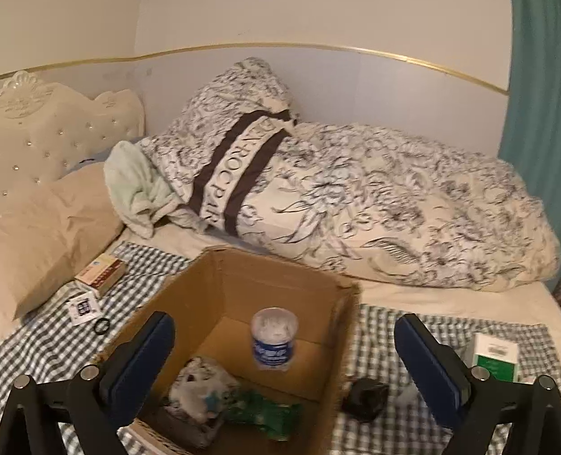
- estimated depth of the small card at pixel [82, 309]: 42 centimetres
- sensor-to-blue label at pixel [273, 350] distance: 34 centimetres
- depth at the cardboard box at pixel [209, 289]: 42 centimetres
- the green packet at pixel [270, 417] z distance from camera: 29 centimetres
- the green packet at pixel [270, 417] to the cardboard box at pixel [209, 289] straight line: 21 centimetres
- nearest pick (the spot at [103, 341], the spot at [296, 192]): The spot at [103, 341]
- depth to the spot at [388, 329]: 47 centimetres
